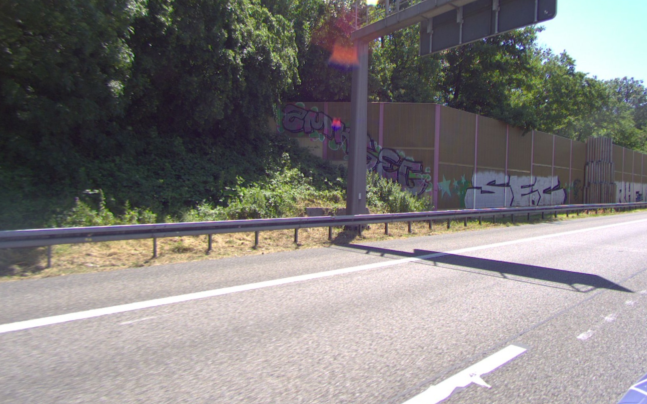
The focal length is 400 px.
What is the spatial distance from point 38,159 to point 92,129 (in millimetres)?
2214

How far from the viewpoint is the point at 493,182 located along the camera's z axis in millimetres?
24903

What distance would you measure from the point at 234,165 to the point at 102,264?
8140mm

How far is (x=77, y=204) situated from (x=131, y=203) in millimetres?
1324

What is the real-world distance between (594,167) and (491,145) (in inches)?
719

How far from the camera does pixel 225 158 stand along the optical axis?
50.2ft

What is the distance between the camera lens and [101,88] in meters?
11.0

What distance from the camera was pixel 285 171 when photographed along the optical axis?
16.6 meters

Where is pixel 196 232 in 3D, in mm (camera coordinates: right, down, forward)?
(-2978, 674, 9334)

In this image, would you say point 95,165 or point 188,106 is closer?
point 95,165

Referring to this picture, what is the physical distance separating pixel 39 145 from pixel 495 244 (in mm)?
13061

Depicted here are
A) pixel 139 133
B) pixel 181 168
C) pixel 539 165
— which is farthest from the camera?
pixel 539 165

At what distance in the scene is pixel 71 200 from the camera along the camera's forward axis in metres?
10.4

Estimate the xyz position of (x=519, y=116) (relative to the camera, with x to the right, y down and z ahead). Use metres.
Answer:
(12.71, -5.34, 25.52)

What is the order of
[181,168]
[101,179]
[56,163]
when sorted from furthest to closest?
[181,168] → [101,179] → [56,163]

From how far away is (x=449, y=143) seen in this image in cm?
2158

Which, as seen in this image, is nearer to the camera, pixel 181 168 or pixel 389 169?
pixel 181 168

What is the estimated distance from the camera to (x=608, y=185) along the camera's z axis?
35.9 meters

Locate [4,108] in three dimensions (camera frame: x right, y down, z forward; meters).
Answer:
(-9.55, -2.71, 11.84)

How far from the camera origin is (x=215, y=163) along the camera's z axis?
15.3m

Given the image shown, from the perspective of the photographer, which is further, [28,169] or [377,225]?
[377,225]

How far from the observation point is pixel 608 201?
2952 centimetres

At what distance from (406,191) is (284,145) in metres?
6.07
